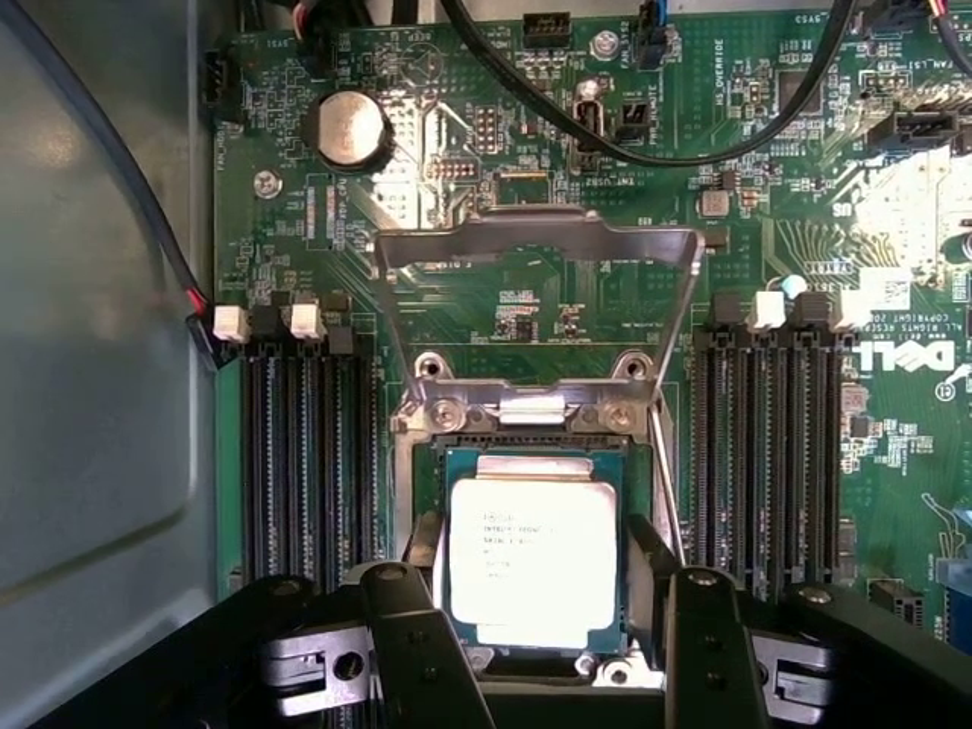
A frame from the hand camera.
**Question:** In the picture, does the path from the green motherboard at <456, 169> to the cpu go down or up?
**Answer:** down

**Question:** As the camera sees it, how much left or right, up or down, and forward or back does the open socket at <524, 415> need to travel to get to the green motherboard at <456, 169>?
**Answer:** 0.019 m left, 0.068 m up and 0.005 m forward

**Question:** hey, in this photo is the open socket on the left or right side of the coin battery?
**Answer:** right

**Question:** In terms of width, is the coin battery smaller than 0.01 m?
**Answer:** no

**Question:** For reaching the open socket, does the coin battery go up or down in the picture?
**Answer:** down

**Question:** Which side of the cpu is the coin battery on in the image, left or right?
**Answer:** left

